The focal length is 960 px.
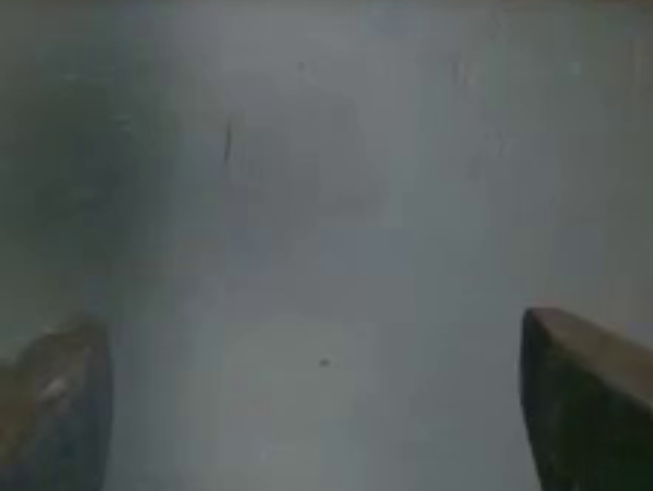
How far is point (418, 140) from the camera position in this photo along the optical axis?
0.743 ft

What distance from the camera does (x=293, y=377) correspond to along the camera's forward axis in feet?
0.76

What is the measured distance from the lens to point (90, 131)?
8.24 inches

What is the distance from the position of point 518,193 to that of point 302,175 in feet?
0.17

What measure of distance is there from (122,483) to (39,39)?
0.11m

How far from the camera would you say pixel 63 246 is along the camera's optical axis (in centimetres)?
21.2

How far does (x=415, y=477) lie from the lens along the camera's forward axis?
24.1 centimetres

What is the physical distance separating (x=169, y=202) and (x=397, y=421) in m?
0.08

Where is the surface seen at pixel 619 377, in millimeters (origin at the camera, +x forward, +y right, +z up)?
(87, 25, -11)

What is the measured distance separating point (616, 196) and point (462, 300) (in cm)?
4.6

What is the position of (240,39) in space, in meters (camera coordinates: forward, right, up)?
(0.213, -0.020, 0.047)

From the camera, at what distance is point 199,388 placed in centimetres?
22.6

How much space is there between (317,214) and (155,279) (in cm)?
4.1

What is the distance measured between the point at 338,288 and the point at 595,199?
0.07 meters

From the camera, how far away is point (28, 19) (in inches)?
7.95

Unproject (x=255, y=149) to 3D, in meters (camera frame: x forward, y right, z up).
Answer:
(0.218, -0.017, 0.022)

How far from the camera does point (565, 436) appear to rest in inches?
3.78

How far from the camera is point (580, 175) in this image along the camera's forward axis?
0.777 feet
